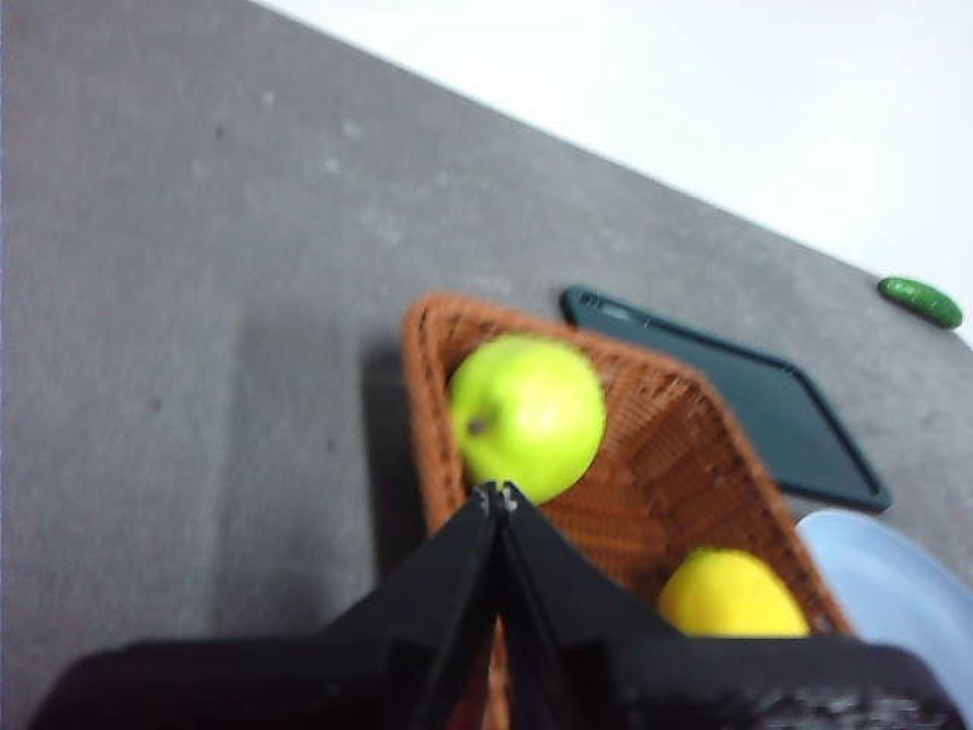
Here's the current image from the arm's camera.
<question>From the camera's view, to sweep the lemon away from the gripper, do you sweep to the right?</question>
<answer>yes</answer>
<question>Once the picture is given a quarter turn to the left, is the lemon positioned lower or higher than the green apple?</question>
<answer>higher</answer>
